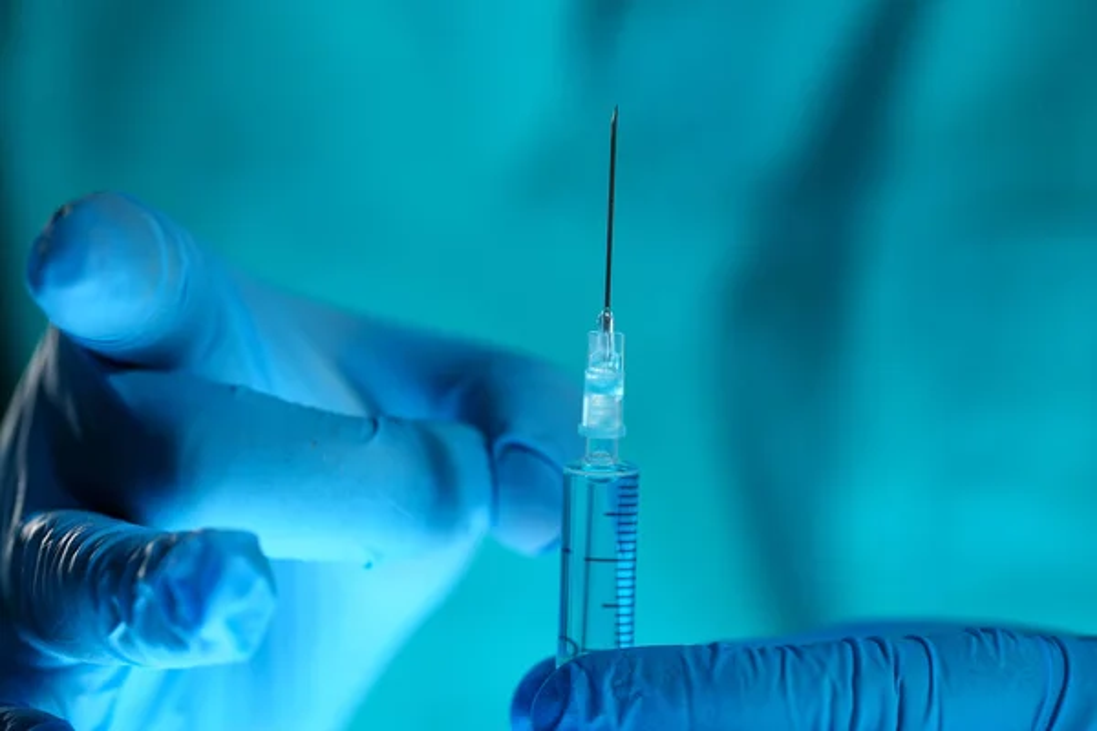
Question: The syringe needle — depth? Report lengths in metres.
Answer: 0.240 m

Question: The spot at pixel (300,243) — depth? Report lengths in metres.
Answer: 0.311 m

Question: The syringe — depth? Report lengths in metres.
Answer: 0.237 m

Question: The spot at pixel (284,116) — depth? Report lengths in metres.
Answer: 0.311 m

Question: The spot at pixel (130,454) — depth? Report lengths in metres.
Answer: 0.233 m

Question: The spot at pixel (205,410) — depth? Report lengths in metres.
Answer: 0.234 m

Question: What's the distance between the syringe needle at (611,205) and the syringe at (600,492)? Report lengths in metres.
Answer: 0.050 m

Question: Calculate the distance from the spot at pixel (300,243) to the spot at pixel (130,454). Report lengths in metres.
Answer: 0.090 m

